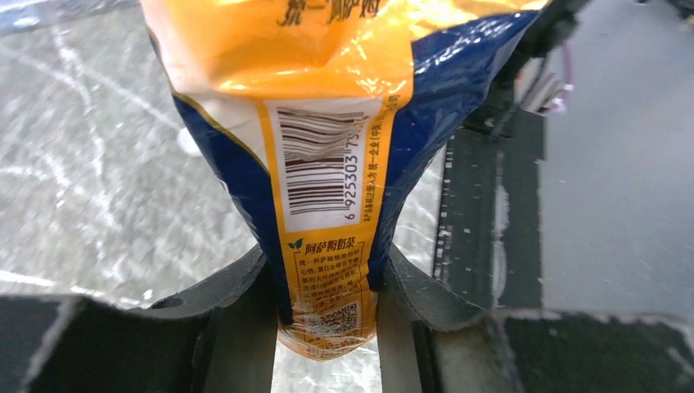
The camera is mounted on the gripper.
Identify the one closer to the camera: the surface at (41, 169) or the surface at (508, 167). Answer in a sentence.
Looking at the surface at (41, 169) and the surface at (508, 167), the camera sits closer to the surface at (41, 169).
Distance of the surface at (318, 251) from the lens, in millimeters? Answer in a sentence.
From the viewpoint of this photo, the surface at (318, 251) is 86mm away.
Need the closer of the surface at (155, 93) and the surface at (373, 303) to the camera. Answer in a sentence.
Between the surface at (155, 93) and the surface at (373, 303), the one that comes first in depth is the surface at (373, 303).
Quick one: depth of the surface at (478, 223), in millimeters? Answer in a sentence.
The distance from the camera to the surface at (478, 223) comes out to 385mm.
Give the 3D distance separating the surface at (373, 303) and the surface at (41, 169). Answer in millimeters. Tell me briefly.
Straight-line distance, the surface at (373, 303) to the surface at (41, 169): 378mm.
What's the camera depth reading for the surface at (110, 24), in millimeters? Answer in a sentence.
Measured from the camera, the surface at (110, 24) is 404mm away.
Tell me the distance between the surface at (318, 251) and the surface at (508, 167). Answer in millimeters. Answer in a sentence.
The distance separating the surface at (318, 251) and the surface at (508, 167) is roughly 388mm.
